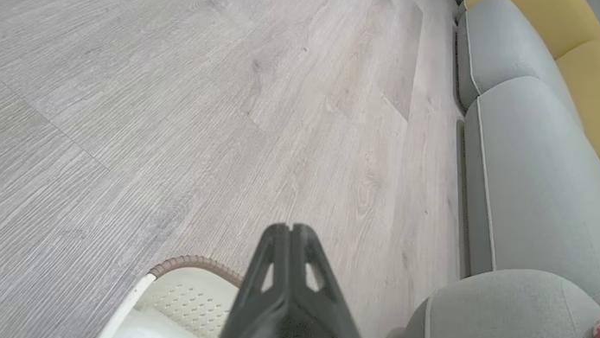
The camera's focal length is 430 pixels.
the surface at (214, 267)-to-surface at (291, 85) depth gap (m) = 0.600
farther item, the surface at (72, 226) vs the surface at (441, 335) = surface at (441, 335)
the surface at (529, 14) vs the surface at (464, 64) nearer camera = surface at (464, 64)
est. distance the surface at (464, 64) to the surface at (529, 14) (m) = 1.052
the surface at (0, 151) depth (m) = 0.501
